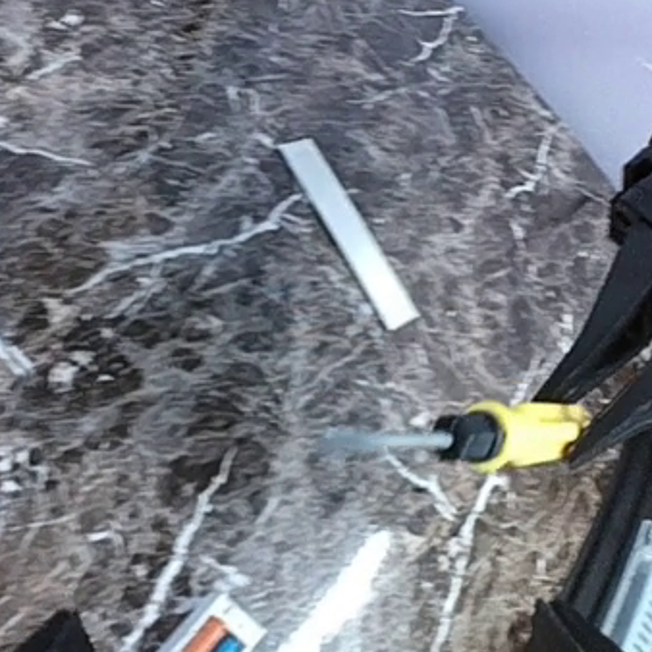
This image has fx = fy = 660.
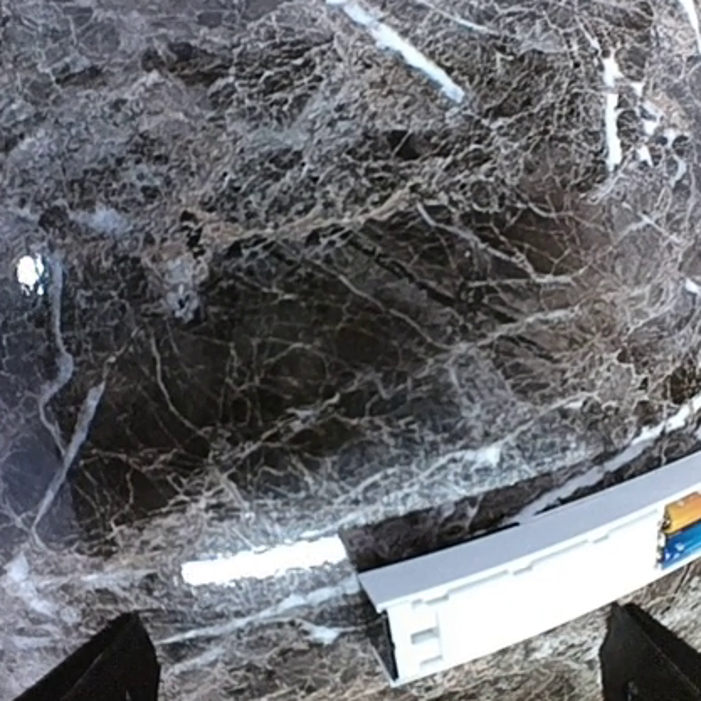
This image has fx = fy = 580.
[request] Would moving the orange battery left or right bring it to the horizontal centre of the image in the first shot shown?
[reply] right
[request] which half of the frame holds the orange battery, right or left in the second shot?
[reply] right
